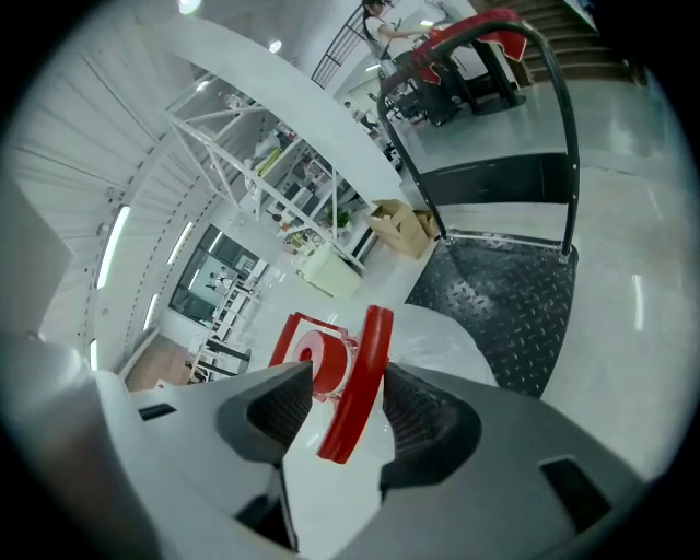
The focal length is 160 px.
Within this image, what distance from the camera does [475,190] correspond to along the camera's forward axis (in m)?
0.396

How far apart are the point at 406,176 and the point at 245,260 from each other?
5919 millimetres

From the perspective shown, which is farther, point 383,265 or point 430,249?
point 383,265

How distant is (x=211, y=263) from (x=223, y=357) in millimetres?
3217

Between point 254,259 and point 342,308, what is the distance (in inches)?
213.12

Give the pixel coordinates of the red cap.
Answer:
(316, 358)

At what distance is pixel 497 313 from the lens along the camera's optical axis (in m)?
0.428

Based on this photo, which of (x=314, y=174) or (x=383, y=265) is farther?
(x=314, y=174)

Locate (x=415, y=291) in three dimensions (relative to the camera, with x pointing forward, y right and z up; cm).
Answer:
(72.5, 31.8, -3.9)

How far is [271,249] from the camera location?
5.424 m

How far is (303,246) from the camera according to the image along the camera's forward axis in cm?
257.4

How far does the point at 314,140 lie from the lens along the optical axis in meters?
0.874

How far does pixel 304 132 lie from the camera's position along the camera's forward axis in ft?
2.753

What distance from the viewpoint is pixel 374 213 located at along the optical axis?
1152 mm

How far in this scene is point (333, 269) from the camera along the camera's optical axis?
3.875ft

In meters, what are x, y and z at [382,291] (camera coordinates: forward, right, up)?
(1.126, 0.252, -0.059)

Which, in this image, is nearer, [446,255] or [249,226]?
[446,255]

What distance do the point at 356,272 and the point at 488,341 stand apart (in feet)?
3.286
